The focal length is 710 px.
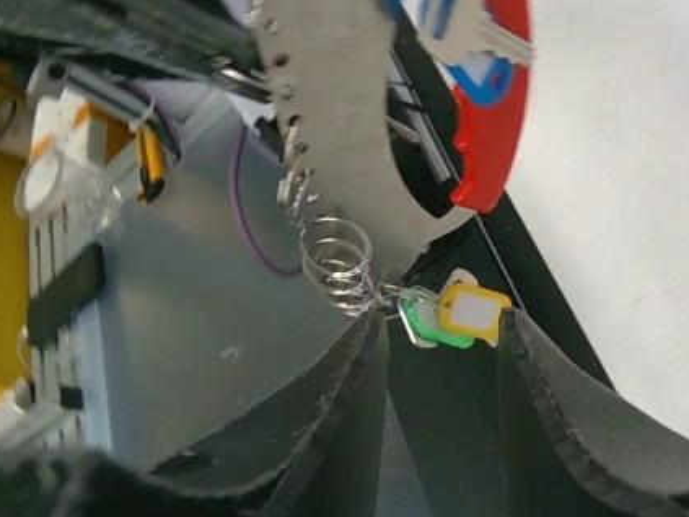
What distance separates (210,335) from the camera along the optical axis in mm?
739

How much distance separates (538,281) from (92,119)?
1.089 m

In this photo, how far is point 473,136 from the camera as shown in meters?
0.209

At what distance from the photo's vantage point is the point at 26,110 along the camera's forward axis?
2.727 metres

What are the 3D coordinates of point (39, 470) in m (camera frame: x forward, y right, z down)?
(0.036, -0.014, 0.010)

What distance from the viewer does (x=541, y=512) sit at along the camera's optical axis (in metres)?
0.081

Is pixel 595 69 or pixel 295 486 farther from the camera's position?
pixel 595 69

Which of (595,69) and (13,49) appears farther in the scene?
(595,69)

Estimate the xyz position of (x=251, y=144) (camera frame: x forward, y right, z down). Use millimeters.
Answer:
(796, -99, -126)

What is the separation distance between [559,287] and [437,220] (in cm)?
30.6

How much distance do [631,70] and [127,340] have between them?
602 millimetres

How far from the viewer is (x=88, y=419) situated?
82.4 cm

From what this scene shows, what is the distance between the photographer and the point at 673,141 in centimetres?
48.1

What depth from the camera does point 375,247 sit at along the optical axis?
22.9 cm

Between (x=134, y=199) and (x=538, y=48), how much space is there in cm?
54.3

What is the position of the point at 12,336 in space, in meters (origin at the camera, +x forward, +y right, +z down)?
(2.528, -1.093, 0.258)

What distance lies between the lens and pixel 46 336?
0.926 m

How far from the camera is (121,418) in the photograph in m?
0.787

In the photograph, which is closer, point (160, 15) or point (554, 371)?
point (554, 371)

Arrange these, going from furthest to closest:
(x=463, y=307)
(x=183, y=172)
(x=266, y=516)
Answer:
(x=183, y=172) → (x=463, y=307) → (x=266, y=516)

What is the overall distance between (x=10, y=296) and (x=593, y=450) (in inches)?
109.92

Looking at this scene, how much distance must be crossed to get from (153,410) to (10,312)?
2.032m

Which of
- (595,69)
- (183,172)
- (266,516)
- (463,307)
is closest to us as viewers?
(266,516)
